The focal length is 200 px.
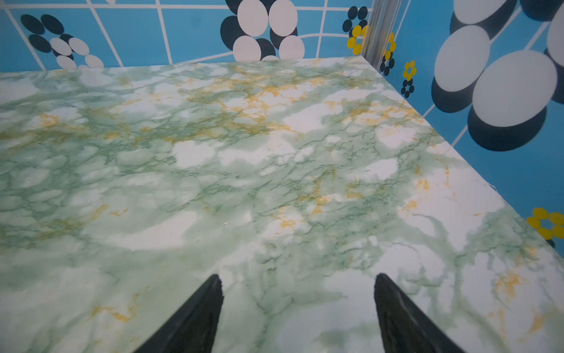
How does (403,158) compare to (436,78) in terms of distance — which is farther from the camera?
(436,78)

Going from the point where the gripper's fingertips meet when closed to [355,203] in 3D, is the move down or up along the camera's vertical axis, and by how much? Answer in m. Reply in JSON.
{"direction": "up", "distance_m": 0.022}

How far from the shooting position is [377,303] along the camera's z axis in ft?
0.281

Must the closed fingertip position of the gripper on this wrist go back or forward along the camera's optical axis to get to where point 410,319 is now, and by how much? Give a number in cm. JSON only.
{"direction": "back", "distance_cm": 2.8}

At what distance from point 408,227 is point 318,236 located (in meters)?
0.081

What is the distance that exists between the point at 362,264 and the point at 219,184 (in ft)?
0.465

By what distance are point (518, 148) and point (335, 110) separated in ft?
0.708

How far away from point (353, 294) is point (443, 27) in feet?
1.231

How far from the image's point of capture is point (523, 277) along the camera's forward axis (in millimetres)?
152

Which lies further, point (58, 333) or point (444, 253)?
point (444, 253)

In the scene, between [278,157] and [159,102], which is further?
[159,102]

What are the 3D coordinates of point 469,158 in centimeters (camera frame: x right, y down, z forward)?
(25.4, -1.9, 28.4)

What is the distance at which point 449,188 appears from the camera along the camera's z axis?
0.673 feet

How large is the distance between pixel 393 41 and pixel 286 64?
22.3 cm

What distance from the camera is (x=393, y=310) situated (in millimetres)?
73

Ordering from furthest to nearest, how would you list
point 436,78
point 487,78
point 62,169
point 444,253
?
point 436,78 → point 487,78 → point 62,169 → point 444,253

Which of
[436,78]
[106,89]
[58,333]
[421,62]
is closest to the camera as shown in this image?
[58,333]

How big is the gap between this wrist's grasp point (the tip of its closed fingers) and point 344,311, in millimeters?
64

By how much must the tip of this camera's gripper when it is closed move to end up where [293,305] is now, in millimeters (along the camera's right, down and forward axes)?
(1, 34, 39)

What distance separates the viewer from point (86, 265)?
0.467ft

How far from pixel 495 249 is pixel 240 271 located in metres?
0.210

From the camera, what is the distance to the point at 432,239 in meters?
0.168

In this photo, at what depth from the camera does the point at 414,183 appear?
0.679 feet

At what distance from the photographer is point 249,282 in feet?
0.461

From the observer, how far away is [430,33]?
1.046 feet

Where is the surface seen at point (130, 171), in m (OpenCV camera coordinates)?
(-0.163, -0.001, 0.197)

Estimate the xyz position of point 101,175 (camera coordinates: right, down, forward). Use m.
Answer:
(-0.187, 0.003, 0.192)
